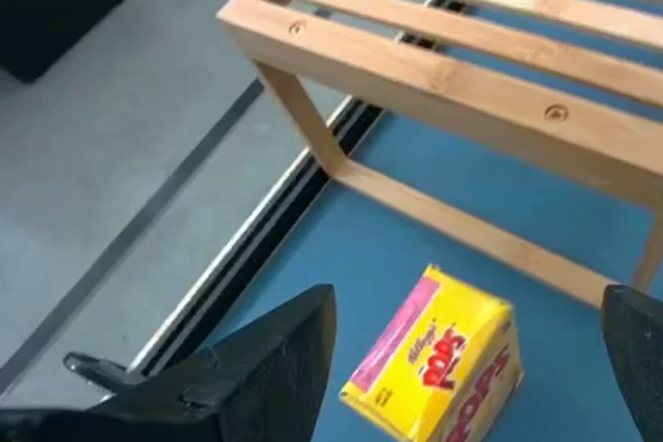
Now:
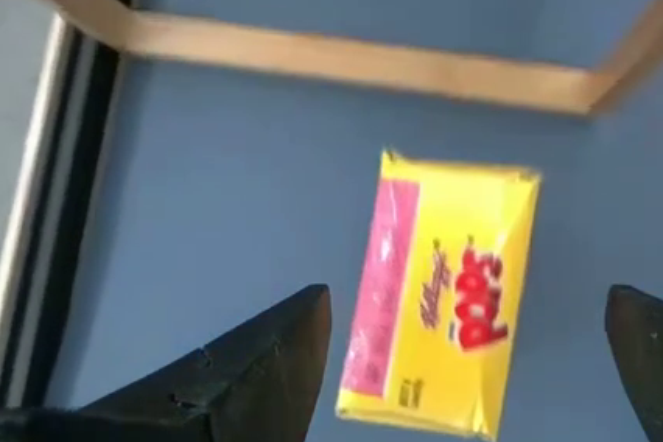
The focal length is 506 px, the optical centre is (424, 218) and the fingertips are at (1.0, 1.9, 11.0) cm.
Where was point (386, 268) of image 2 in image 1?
[402, 323]
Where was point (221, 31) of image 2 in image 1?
[392, 184]
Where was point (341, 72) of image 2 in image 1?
[452, 230]
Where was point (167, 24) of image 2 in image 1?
[363, 170]
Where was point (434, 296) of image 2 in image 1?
[420, 347]
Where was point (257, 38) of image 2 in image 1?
[409, 193]
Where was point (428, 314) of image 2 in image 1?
[412, 355]
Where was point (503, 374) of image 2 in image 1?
[442, 410]
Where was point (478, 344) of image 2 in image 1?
[432, 384]
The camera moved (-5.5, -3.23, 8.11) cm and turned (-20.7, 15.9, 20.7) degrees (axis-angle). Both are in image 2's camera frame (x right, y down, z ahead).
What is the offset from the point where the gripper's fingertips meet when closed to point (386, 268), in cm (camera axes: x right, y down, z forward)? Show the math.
In image 1: (402, 323)
Lens distortion: small
Corrected for the turn = (402, 323) rotated by (20.7, -15.9, -20.7) degrees = (266, 169)
Parallax in x = 266 - 386 = -120 px
Pixels from centre = 266 - 424 = -158 px
Depth = (focal length * move right - pixels from centre * move ahead) / parallax = (506 * (-5.5) - (-158) * 8.11) / (-120) = (-2783 - (-1281.38)) / (-120) = -1501.62 / (-120) = 12.5 cm
Right of the camera = (x - centre x) * depth / focal length = (386 - 424) * 12.5 / 506 = -0.9 cm
Down from the camera = (y - centre y) * depth / focal length = (268 - 218) * 12.5 / 506 = 1.2 cm
From the fingertips = (right, down, depth) - fingertips = (-0.9, 1.2, 12.5) - (1.0, 1.9, 11.0) = (-1.9, -0.7, 1.5) cm
Would closing now pinch that exact spot? no
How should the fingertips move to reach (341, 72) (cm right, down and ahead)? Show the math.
In image 1: (452, 230)
Lens distortion: small
Corrected for the turn = (452, 230) rotated by (20.7, -15.9, -20.7) degrees = (276, 57)
Parallax in x = 276 - 341 = -65 px
Pixels from centre = 276 - 424 = -148 px
Depth = (focal length * move right - pixels from centre * move ahead) / parallax = (506 * (-5.5) - (-148) * 8.11) / (-65) = (-2783 - (-1200.28)) / (-65) = -1582.72 / (-65) = 24.3 cm
Right of the camera = (x - centre x) * depth / focal length = (341 - 424) * 24.3 / 506 = -4.0 cm
Down from the camera = (y - centre y) * depth / focal length = (72 - 218) * 24.3 / 506 = -7.0 cm
From the fingertips = (right, down, depth) - fingertips = (-4.0, -7.0, 24.3) - (1.0, 1.9, 11.0) = (-5.0, -8.9, 13.3) cm
Would closing now pinch that exact spot? no
